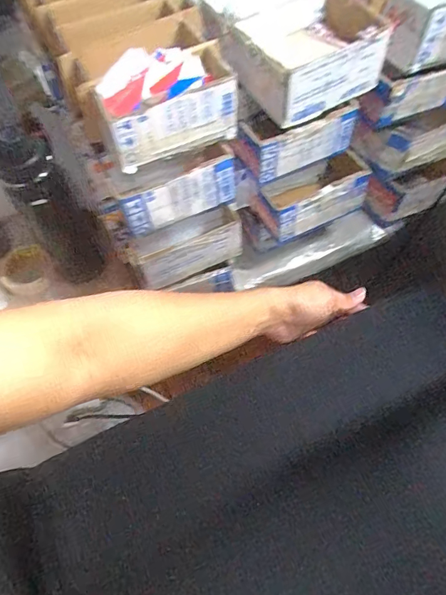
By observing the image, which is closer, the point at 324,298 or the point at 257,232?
the point at 324,298

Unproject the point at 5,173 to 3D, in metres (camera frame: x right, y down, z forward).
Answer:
(-0.274, -0.157, 0.529)

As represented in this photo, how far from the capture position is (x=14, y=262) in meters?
0.772

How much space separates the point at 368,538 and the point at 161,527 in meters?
0.214

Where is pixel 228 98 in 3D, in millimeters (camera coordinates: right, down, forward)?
(7, -225, 475)

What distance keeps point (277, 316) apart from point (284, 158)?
23.6 centimetres

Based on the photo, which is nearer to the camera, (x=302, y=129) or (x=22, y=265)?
(x=302, y=129)

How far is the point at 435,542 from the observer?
0.420 metres

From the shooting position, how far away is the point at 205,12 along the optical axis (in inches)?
21.48

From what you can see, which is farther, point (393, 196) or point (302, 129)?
point (393, 196)

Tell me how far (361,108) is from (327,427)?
0.414 m

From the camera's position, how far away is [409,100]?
594 millimetres

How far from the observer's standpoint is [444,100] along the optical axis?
0.638 meters

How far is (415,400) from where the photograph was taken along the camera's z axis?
0.467m

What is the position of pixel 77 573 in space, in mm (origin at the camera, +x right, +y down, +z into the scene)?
(-145, 275, 417)

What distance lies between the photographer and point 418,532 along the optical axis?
0.426 metres

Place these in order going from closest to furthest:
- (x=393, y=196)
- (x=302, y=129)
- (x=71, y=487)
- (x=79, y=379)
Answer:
(x=79, y=379), (x=71, y=487), (x=302, y=129), (x=393, y=196)

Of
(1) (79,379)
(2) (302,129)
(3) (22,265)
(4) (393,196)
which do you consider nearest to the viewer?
(1) (79,379)

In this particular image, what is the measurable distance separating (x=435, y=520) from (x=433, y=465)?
0.172ft

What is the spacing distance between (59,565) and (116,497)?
0.256ft

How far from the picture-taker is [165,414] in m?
0.483

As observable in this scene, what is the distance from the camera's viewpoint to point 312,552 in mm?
430

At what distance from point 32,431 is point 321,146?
730mm
